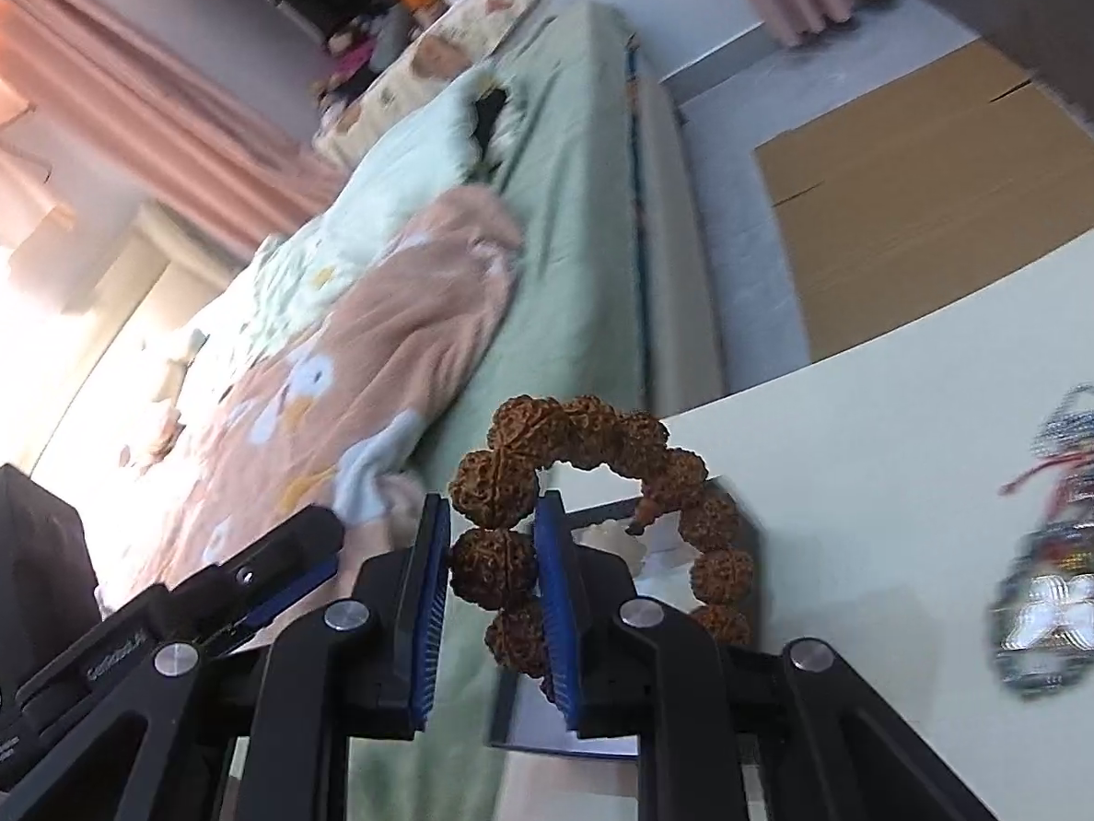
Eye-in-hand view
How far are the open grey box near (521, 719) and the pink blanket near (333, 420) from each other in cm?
approx. 36.0 cm
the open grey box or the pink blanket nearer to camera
the open grey box
